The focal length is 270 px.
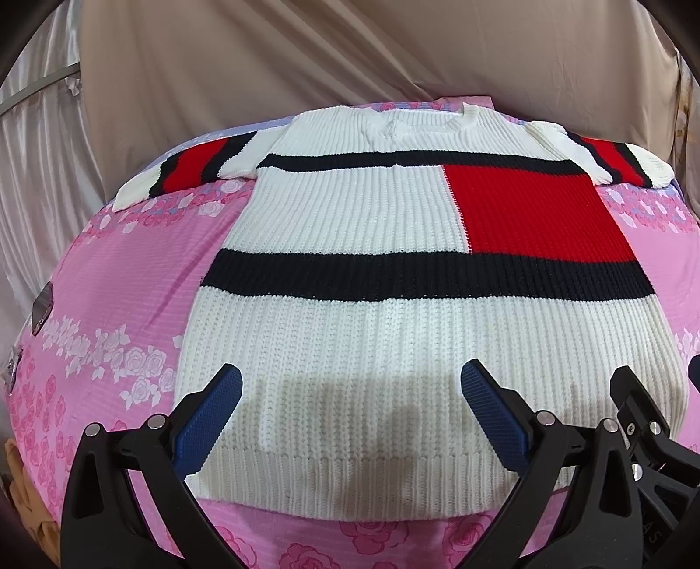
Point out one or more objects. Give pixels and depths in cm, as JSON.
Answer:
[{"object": "sweater", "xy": [372, 350], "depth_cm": 15.1}, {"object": "red block", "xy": [538, 210], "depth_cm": 20.5}, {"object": "pink rose-print bedsheet", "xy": [123, 307], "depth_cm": 20.9}]

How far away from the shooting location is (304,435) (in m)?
0.12

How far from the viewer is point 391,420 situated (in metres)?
0.12

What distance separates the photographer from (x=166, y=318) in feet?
0.63

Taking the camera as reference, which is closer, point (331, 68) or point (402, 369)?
point (402, 369)

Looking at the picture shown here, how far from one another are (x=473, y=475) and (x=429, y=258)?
5.80 inches

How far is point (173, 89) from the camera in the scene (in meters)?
0.40

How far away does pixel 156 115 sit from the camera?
43.9 cm

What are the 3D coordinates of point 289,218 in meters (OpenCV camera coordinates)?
(-0.054, -0.062, 0.241)

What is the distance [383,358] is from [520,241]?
15.0 cm

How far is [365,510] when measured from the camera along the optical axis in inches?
3.77

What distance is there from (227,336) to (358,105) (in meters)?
0.55

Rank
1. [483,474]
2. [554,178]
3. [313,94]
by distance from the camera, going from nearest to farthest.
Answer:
[483,474]
[554,178]
[313,94]

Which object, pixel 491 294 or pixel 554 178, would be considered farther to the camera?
pixel 554 178

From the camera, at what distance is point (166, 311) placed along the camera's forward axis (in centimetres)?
19.6

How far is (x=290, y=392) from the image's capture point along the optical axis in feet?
0.46

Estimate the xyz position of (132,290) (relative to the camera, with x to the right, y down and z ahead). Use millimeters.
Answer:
(-233, 5, 223)

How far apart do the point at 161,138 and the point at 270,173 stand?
19.70 inches
